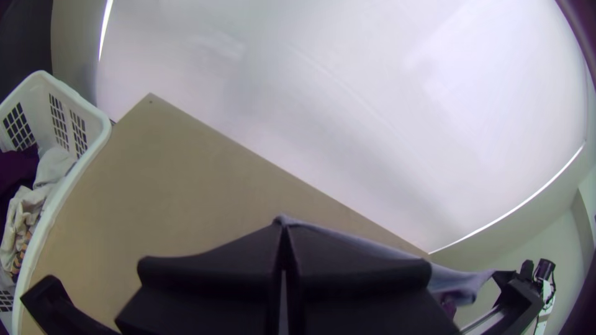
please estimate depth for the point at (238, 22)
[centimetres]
38.8

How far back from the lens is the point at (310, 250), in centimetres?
6.1

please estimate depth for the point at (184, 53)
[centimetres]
45.4

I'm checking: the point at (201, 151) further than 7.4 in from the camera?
Yes.

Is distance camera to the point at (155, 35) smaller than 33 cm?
No.

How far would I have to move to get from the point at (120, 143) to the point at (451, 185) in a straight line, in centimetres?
98.5

